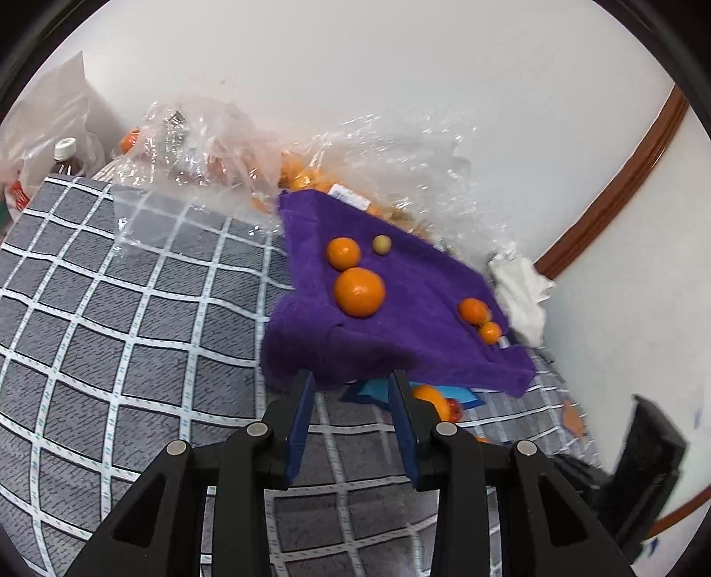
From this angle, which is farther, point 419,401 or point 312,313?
point 312,313

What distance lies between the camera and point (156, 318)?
0.139 meters

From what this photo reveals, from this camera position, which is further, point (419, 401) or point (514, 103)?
point (514, 103)

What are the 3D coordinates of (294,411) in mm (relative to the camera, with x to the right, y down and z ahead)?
(-19, 35, 86)

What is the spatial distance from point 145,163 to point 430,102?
40.4 cm

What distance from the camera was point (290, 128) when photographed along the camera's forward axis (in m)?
0.341

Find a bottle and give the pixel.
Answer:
[67, 163]

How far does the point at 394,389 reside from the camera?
10.3cm

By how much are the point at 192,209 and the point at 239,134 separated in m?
0.112

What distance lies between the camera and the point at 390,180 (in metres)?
0.404

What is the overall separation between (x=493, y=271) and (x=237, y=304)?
1.740ft

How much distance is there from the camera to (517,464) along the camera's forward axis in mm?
58

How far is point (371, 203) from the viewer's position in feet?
1.278

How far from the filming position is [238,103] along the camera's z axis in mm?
292

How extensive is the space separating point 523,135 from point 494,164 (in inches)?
3.76

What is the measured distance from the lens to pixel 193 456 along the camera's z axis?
0.209 ft

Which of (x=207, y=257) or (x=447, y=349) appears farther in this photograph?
(x=447, y=349)

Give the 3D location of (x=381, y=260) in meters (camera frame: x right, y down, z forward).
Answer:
(0.037, -0.060, 0.338)
